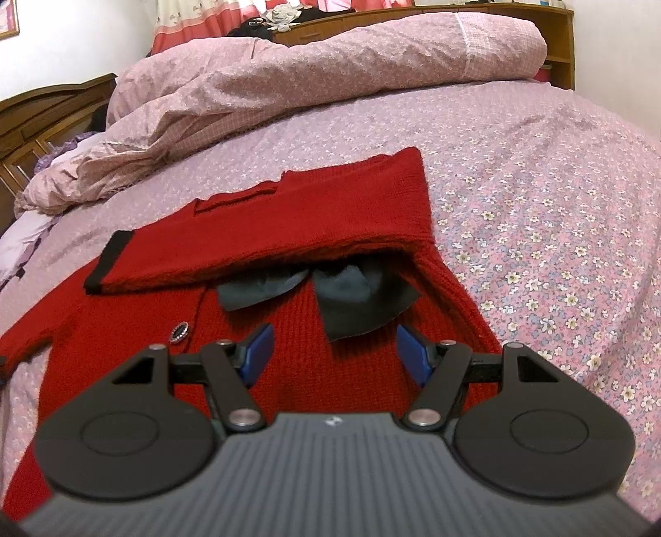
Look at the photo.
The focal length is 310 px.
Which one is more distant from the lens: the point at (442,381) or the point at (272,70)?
point at (272,70)
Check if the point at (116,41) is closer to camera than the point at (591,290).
no
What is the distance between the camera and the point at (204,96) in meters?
0.587
